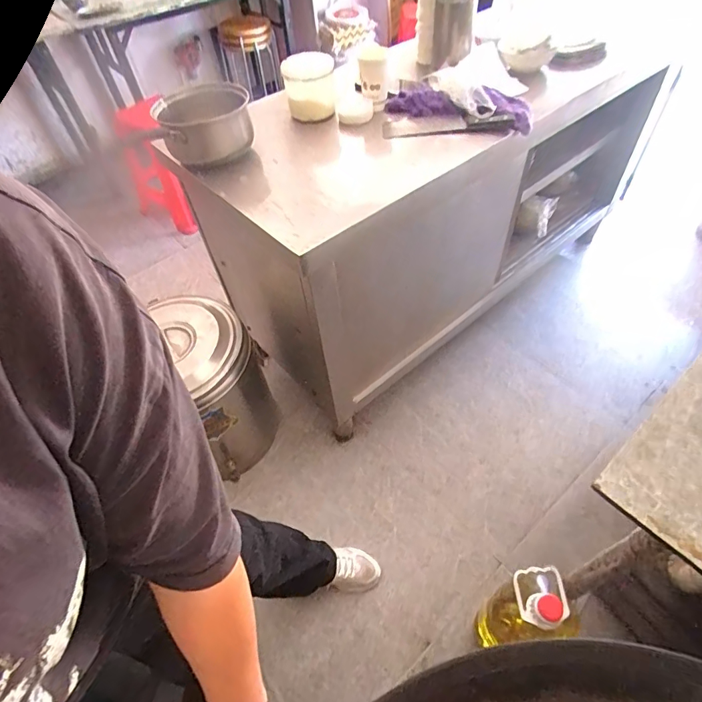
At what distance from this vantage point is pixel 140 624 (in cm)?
68.0

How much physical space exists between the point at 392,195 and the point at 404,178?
0.093m

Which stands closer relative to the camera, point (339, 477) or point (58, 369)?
point (58, 369)

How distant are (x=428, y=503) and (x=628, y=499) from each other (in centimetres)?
84.1

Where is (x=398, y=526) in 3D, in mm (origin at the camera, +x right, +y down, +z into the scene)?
(131, 480, 1198)

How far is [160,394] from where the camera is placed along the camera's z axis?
24.1cm

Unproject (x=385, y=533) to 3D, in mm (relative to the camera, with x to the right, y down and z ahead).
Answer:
(94, 497, 1192)

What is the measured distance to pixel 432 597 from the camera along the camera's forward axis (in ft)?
3.560

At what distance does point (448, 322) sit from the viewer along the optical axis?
145.0 cm

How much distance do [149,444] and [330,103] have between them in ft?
3.366

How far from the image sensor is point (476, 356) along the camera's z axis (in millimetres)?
1503

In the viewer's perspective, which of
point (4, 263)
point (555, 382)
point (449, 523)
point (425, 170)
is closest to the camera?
point (4, 263)

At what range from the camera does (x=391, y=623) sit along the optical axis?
1046mm

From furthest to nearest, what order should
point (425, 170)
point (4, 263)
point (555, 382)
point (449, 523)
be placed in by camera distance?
point (555, 382) > point (449, 523) > point (425, 170) > point (4, 263)

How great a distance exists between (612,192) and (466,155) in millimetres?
1035

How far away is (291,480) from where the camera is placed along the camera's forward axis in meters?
1.284

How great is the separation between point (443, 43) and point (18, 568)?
4.713ft

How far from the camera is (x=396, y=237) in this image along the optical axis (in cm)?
91.0

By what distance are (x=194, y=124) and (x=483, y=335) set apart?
111.5cm

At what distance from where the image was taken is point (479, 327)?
1.565m

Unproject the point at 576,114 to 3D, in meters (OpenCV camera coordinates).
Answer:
(0.548, -0.574, 1.065)

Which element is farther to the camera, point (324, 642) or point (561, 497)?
point (561, 497)

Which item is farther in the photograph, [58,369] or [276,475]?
[276,475]
